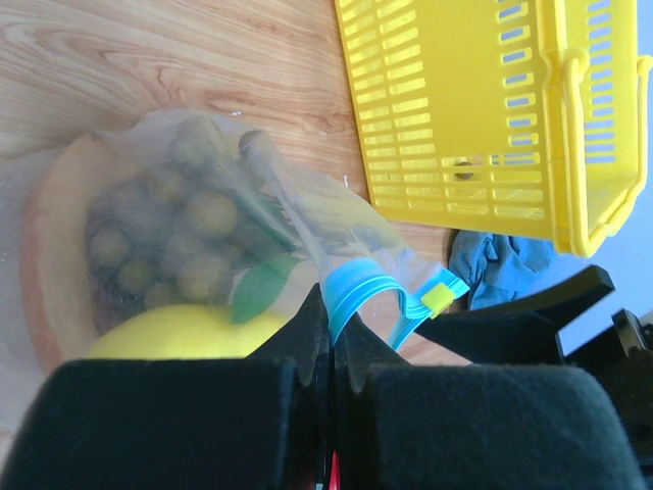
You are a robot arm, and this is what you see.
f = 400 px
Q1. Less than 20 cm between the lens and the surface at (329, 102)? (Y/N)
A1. N

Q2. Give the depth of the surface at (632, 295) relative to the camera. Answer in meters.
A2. 0.637 m

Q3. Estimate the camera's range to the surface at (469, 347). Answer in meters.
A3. 0.271 m

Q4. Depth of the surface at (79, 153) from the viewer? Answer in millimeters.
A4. 267 mm

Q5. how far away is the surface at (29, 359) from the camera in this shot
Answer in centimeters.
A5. 25.6 cm

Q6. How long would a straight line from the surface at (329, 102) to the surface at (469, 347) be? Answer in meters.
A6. 0.302 m

